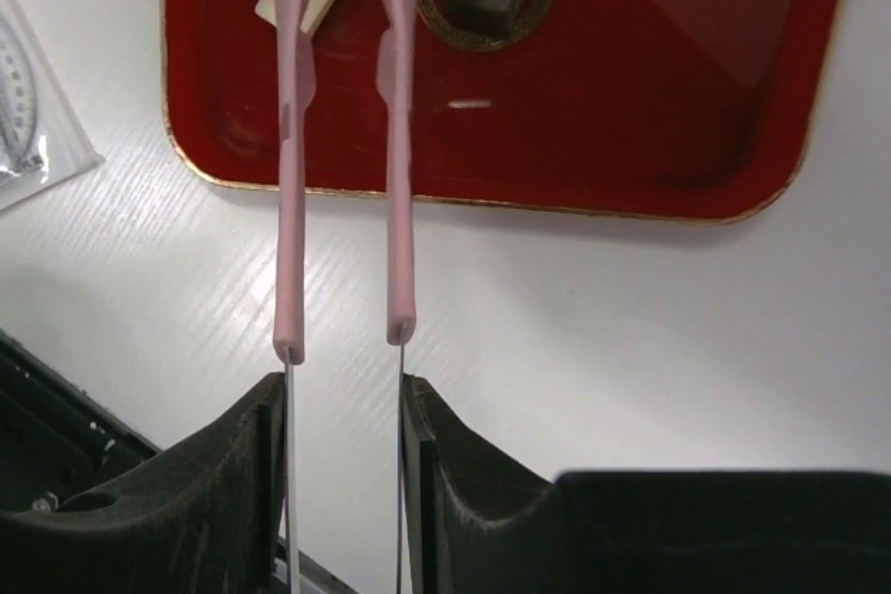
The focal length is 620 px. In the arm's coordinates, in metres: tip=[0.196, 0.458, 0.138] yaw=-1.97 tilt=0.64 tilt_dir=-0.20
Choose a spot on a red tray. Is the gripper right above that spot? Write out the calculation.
Red tray: pixel (633, 114)
Going straight down, the gripper lands at: (401, 287)
Error right in the image ≈ 0.090 m
Error up in the image ≈ 0.072 m
Image right, in the arm's axes = (cos(yaw), sin(yaw)) = (cos(-1.97), sin(-1.97)) = (-0.389, -0.921)
Image up, in the arm's axes = (-sin(yaw), cos(yaw)) = (0.921, -0.389)
Move = error right × image right + error up × image up = 0.090 × (-0.389, -0.921) + 0.072 × (0.921, -0.389) = (0.031, -0.111) m
Goal = tip + move = (0.196, 0.458) + (0.031, -0.111) = (0.227, 0.347) m
Length of the move = √(0.031² + (-0.111)²) = 0.115 m
Lined up (within 0.02 m)? 0.115 ≥ 0.02, so no
